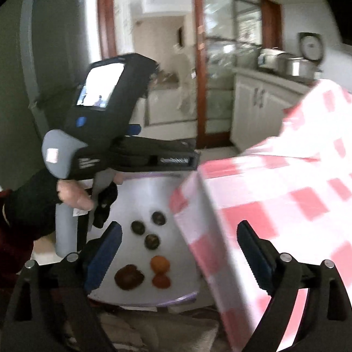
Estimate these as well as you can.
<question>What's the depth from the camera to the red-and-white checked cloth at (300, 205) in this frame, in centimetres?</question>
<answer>Approximately 21.0 cm.</answer>
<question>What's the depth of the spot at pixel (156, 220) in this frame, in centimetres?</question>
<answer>Approximately 47.4 cm.</answer>
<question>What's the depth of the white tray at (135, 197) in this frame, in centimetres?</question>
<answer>Approximately 50.8 cm.</answer>
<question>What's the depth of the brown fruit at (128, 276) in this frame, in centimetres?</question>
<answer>Approximately 32.7 cm.</answer>
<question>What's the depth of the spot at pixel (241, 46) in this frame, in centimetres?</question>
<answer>Approximately 114.3 cm.</answer>
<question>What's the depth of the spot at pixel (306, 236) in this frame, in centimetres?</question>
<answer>Approximately 16.8 cm.</answer>
